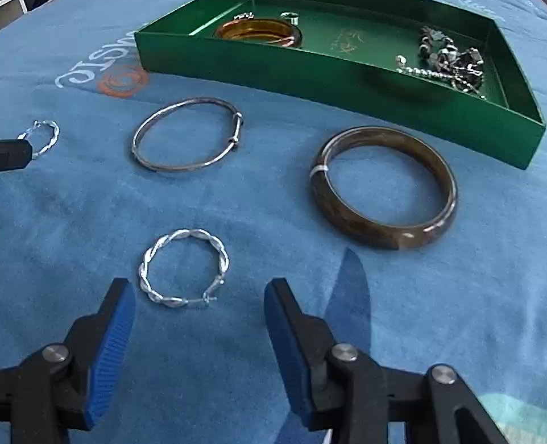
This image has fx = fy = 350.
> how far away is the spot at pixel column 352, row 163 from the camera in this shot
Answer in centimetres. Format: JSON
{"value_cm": 17.9}
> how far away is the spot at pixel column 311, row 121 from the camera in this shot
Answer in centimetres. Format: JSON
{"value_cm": 20.3}
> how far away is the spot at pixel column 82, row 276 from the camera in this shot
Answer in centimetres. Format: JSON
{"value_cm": 14.5}
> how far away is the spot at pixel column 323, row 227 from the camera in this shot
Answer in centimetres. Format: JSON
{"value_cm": 15.6}
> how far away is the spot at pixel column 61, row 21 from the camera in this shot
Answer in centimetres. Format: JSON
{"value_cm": 41.6}
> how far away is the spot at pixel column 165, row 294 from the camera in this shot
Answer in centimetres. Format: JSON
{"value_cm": 13.9}
